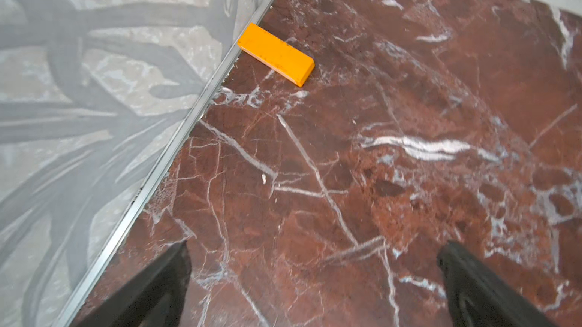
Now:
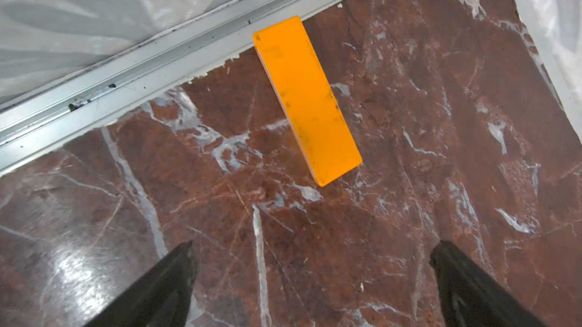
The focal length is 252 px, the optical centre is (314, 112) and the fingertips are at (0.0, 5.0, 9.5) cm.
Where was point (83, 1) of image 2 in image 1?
[171, 77]
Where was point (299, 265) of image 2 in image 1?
[313, 128]
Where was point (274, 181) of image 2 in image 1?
[281, 98]
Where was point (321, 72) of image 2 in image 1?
[277, 39]
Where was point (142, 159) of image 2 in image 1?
[220, 123]
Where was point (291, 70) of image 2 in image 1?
[260, 44]
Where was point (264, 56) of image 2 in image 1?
[246, 47]
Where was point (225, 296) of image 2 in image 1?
[284, 160]
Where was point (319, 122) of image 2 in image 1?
[283, 56]
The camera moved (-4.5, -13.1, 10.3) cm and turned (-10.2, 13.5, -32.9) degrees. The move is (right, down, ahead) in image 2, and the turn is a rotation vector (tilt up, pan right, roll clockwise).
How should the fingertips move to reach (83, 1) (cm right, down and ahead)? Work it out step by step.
Match in image 1: (171, 77)
Lens distortion: small
Corrected for the turn = (171, 77) rotated by (10.2, -13.5, 32.9) degrees = (137, -91)
Parallax in y = -91 − 1 = -92 px
Pixels from centre = -91 − 112 = -203 px
Depth = (focal length × move down − pixels from centre × move ahead) / parallax = (252 × (-13.1) − (-203) × 10.3) / (-92) = (-3301.2 − (-2090.9)) / (-92) = -1210.3 / (-92) = 13.2 cm
Right of the camera ≈ -12.2 cm
Down from the camera ≈ -5.4 cm
From the fingertips = (right, down, depth) − fingertips = (-12.2, -5.4, 13.2) − (0.0, 5.0, 9.5) = (-12.2, -10.4, 3.7) cm
Between the fingers? no
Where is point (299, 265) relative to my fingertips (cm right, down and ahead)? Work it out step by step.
Match in image 1: (313, 128)
Lens distortion: small
Corrected for the turn = (313, 128) rotated by (10.2, -13.5, 32.9) degrees = (259, 65)
Parallax in y = 65 − 265 = -200 px
Pixels from centre = 65 − 112 = -47 px
Depth = (focal length × move down − pixels from centre × move ahead) / parallax = (252 × (-13.1) − (-47) × 10.3) / (-200) = (-3301.2 − (-484.1)) / (-200) = -2817.1 / (-200) = 14.1 cm
Right of the camera ≈ -0.8 cm
Down from the camera ≈ 8.0 cm
From the fingertips = (right, down, depth) − fingertips = (-0.8, 8.0, 14.1) − (0.0, 5.0, 9.5) = (-0.8, 3.0, 4.6) cm
Between the fingers? no
